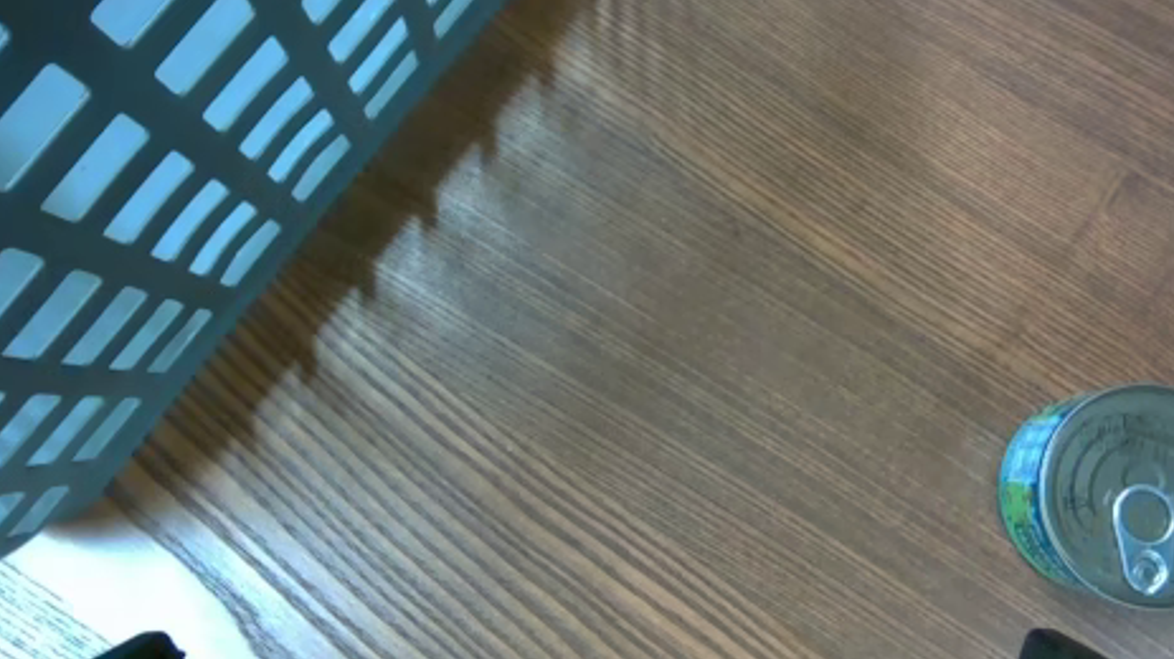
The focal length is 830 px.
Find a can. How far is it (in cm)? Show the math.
Position in the image: (1134, 485)
Endpoints: (1133, 386), (1133, 604)
Span in the image = 604 - 386 = 218 px
Real span ≈ 7.2 cm
Distance = focal length × real span / span in the image = 830 × 7.2 / 218 = 27.4 cm
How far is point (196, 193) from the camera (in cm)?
21.3
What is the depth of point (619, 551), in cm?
30.5
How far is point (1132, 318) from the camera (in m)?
0.311
